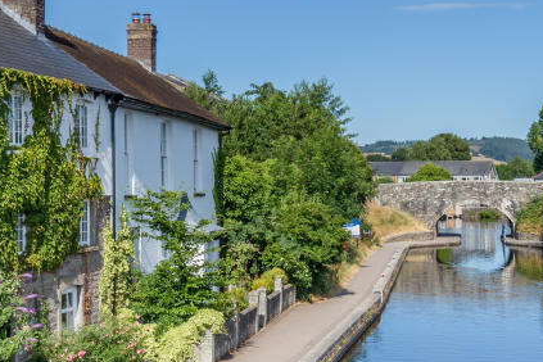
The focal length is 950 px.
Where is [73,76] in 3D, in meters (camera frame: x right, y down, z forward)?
(-4.45, -2.35, 21.97)

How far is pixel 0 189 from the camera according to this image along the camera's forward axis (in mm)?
18423

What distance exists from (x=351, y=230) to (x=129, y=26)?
2008 cm

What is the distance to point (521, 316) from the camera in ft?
118

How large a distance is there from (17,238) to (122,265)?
494 cm

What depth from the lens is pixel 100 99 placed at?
23.2 meters

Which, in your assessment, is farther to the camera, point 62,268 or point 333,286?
point 333,286

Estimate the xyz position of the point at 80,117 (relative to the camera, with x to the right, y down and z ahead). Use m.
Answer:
(-4.37, -1.45, 22.26)

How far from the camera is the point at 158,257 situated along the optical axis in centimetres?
2662

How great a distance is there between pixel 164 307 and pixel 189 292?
2.26 feet

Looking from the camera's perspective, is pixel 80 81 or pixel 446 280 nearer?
pixel 80 81

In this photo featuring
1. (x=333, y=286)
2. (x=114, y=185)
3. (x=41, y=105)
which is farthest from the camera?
(x=333, y=286)

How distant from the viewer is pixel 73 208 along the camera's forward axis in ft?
68.5

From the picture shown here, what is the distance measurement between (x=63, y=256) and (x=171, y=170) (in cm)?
828

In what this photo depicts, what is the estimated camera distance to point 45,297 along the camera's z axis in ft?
65.9

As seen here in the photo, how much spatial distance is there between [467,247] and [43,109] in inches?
2477

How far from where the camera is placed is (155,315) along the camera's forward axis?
22.9 metres

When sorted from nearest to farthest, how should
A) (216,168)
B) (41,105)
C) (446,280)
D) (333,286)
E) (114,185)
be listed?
(41,105), (114,185), (216,168), (333,286), (446,280)

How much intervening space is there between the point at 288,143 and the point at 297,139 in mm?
4945

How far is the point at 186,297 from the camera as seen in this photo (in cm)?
2291

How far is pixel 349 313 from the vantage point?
102 feet

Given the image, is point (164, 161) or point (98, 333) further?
point (164, 161)

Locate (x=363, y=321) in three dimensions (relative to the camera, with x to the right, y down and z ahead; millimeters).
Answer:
(3065, 4664, 31396)
